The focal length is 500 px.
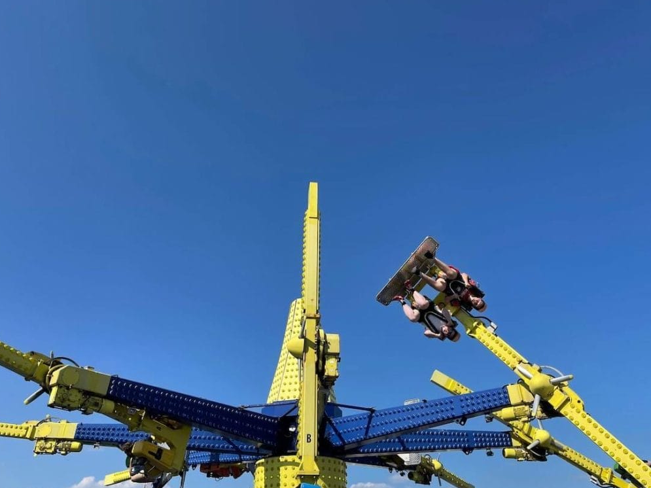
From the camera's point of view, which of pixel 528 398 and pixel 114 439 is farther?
pixel 114 439

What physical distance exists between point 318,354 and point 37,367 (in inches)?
328

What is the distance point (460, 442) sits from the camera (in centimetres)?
2207

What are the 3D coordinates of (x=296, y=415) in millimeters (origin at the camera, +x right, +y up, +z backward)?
(-1160, -6956, -20249)

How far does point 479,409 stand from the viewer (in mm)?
17742

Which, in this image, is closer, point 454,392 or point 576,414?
point 576,414

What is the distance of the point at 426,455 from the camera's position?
2924 cm

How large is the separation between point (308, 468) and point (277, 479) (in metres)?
6.58

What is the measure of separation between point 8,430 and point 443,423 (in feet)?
66.4

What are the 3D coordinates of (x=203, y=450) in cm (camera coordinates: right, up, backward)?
(-524, -886, -2146)

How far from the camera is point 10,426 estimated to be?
23829mm

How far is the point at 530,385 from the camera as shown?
17.2 meters

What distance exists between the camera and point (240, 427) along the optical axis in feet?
60.0

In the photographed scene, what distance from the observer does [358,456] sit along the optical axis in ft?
69.0

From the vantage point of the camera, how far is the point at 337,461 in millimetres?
19477

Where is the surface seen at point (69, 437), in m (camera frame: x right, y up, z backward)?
(-11.73, -8.91, -22.97)

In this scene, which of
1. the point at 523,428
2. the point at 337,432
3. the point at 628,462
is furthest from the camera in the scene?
the point at 523,428

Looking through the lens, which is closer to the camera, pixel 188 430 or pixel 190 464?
pixel 188 430

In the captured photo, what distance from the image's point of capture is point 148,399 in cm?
1627

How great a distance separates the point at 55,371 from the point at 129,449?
170 inches

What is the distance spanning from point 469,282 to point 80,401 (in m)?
14.2

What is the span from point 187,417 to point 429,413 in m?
8.45

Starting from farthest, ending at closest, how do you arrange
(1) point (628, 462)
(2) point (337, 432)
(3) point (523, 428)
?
(3) point (523, 428) → (2) point (337, 432) → (1) point (628, 462)
